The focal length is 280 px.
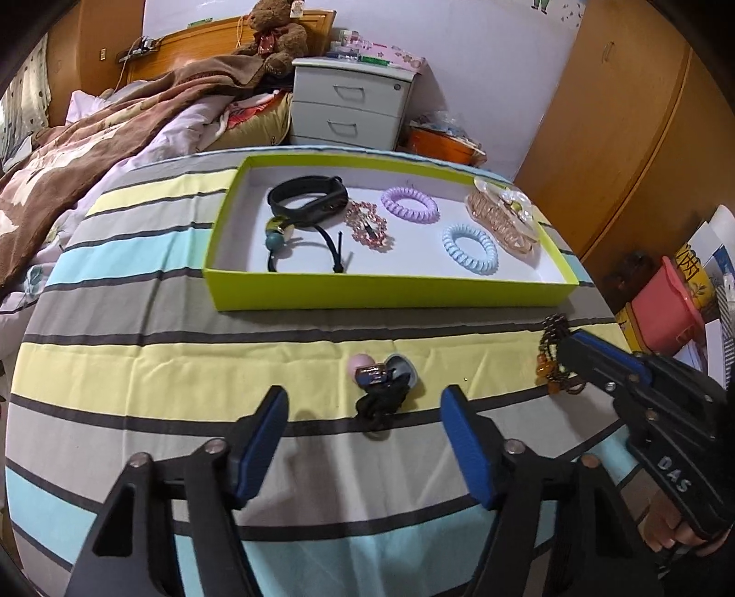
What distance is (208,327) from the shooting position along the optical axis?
14.6 centimetres

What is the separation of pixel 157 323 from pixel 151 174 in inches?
9.30

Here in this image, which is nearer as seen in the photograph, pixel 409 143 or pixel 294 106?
pixel 294 106

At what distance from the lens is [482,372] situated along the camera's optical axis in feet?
0.536

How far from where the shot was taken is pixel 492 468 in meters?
0.063

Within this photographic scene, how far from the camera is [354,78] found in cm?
66.8

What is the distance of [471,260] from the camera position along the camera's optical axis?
0.209 metres

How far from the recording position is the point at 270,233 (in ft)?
0.587

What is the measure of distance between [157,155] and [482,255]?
0.593 m

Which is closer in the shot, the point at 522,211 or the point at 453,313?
the point at 453,313

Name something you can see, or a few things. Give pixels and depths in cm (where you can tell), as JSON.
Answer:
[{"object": "lime-green tray", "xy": [385, 290], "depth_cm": 15.8}, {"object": "orange bin", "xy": [440, 142], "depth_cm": 98.9}, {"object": "pink sparkly clip", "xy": [367, 225], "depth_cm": 21.3}, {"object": "black band", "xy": [307, 195]}, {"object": "dark beaded bracelet", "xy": [550, 351]}, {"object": "blue coil tie", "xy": [469, 249]}]

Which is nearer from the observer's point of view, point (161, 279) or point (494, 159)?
point (161, 279)

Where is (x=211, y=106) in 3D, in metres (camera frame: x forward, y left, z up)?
(0.537, 0.424, 0.585)

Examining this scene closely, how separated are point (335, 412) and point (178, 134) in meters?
0.656

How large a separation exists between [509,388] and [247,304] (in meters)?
0.168

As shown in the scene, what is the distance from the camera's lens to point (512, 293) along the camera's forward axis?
0.180 meters

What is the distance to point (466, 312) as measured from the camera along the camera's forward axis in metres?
0.188

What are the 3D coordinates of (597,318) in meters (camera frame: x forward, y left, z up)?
(0.223, -0.248, -0.002)
